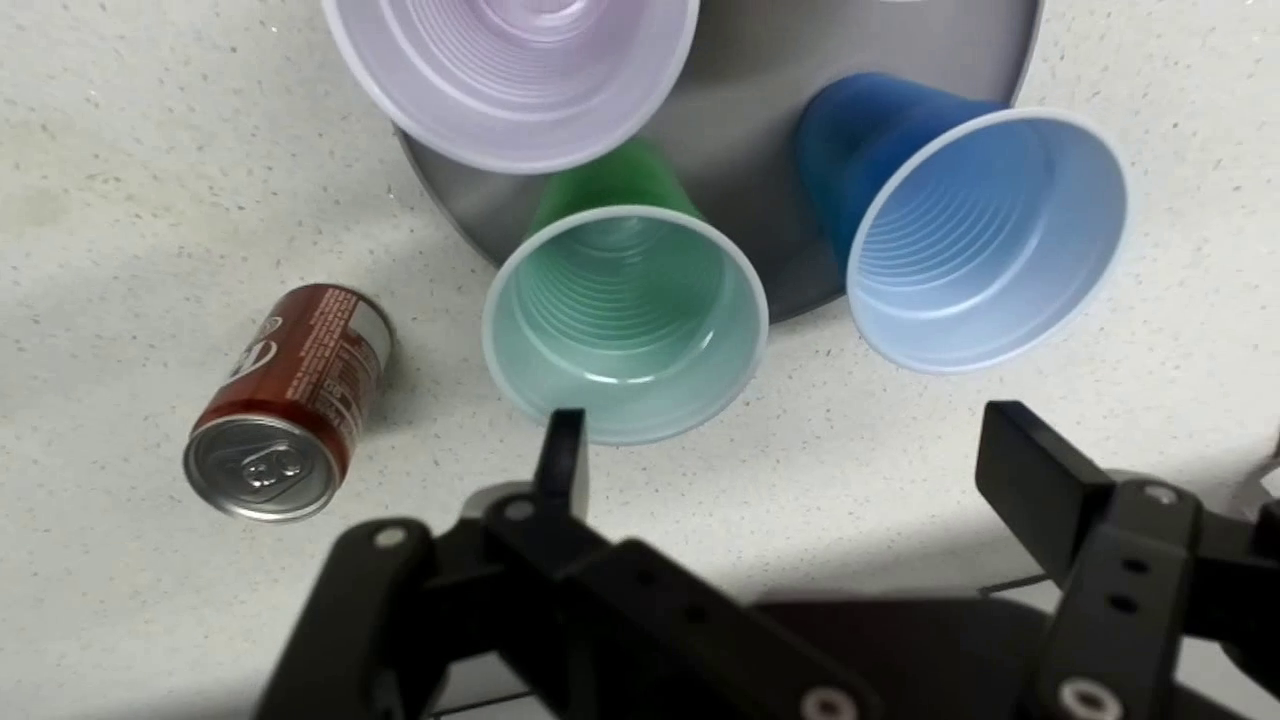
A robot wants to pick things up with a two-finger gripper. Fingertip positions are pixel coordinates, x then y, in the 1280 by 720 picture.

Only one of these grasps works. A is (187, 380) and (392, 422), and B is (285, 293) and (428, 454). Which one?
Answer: A

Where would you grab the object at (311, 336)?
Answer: [[188, 381], [379, 455]]

